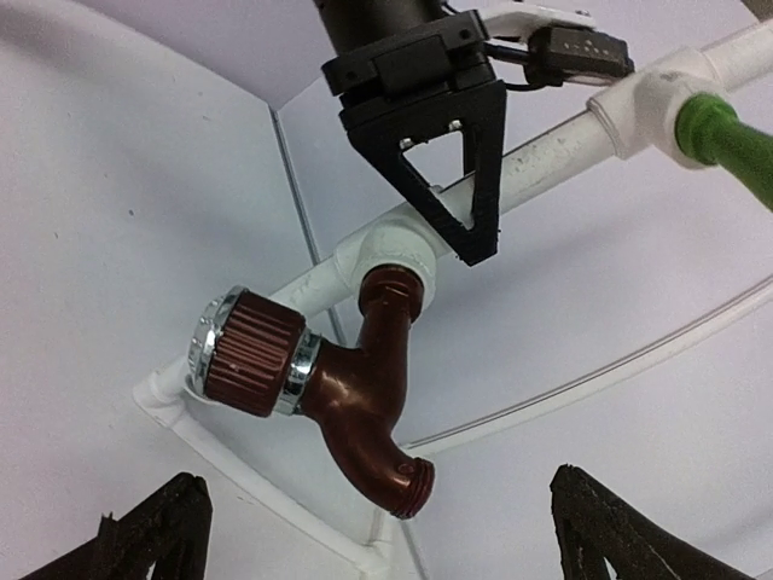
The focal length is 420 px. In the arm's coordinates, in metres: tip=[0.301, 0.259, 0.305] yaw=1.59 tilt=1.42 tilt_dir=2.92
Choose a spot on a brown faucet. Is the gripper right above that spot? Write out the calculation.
Brown faucet: at (353, 393)
Going straight down, the gripper lands at: (44, 526)
Error right in the image ~ 0.003 m
Error up in the image ~ 0.039 m
Image right, in the arm's axes = (cos(yaw), sin(yaw)) = (cos(1.59), sin(1.59)) = (-0.019, 1.000)
Image up, in the arm's axes = (-sin(yaw), cos(yaw)) = (-1.000, -0.019)
Move = error right * image right + error up * image up = 0.003 * (-0.019, 1.000) + 0.039 * (-1.000, -0.019) = (-0.039, 0.002) m
Target = tip + move = (0.301, 0.259) + (-0.039, 0.002) = (0.262, 0.261) m
Distance to move = sqrt((-0.039)**2 + 0.002**2) = 0.039 m
Lined up (within 0.02 m)? 0.039 >= 0.02, so no
